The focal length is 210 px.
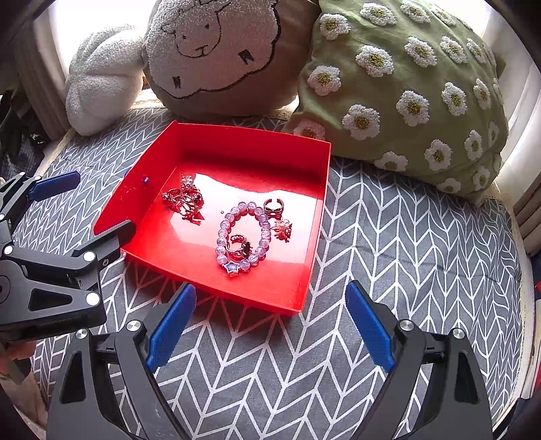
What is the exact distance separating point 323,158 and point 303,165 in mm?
27

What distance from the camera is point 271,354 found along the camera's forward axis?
0.511 feet

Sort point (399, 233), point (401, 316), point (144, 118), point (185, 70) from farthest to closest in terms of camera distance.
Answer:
1. point (144, 118)
2. point (185, 70)
3. point (399, 233)
4. point (401, 316)

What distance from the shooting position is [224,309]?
0.578ft

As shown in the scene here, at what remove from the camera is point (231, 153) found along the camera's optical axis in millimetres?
257

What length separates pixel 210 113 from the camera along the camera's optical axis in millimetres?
307

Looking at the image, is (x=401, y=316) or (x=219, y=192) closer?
(x=401, y=316)

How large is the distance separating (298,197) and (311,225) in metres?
0.039

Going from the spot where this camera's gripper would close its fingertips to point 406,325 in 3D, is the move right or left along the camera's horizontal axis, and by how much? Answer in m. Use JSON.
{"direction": "right", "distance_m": 0.051}

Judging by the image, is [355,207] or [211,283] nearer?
[211,283]

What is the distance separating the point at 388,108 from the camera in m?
0.192

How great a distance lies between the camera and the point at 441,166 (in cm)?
20.5

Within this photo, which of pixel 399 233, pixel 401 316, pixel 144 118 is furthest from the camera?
pixel 144 118

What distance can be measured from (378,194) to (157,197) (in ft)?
0.916

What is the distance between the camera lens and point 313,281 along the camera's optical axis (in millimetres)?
190

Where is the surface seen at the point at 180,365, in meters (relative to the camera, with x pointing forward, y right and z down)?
(0.146, -0.081, 0.128)

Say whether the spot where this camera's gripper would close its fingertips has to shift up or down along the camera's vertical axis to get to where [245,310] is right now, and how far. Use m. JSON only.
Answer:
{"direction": "down", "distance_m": 0.040}

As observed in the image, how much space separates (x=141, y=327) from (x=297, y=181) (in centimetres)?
22.5

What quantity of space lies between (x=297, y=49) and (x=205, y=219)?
0.271 metres

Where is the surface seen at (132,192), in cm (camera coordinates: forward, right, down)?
(19.6, -15.3, -3.7)

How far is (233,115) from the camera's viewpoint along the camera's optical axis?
31.7 cm

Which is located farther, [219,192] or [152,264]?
[219,192]

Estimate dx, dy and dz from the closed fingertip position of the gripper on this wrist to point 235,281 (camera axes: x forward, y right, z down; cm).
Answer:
(6.0, -3.2, 1.6)

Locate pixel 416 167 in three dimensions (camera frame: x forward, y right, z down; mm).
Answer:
(223, 200, -78)

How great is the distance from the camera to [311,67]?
0.705 ft

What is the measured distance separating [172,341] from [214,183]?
0.204 meters

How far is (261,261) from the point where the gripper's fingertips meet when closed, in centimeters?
7.0
